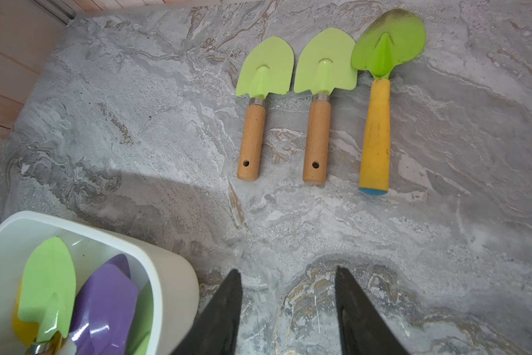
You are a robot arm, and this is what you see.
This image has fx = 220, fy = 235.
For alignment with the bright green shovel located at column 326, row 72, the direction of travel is right.
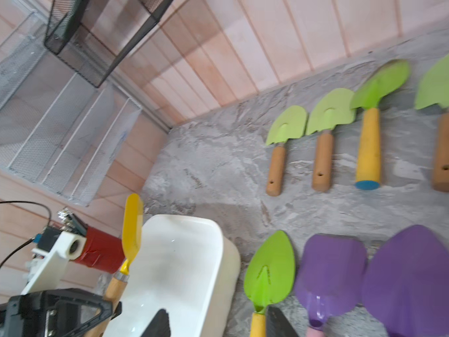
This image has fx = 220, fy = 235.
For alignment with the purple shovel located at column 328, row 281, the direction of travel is right.
